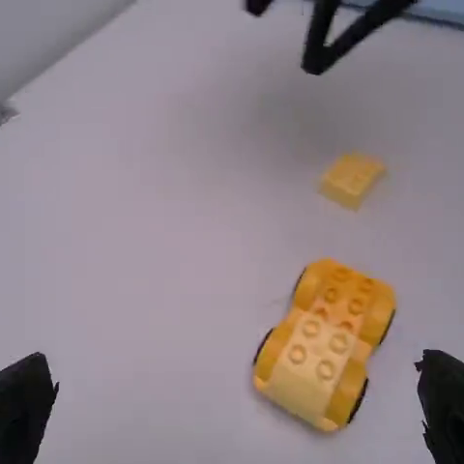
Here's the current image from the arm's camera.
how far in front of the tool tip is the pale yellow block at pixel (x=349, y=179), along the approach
Looks like 205 mm.

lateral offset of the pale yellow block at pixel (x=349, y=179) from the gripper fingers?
Probably 86 mm to the right.

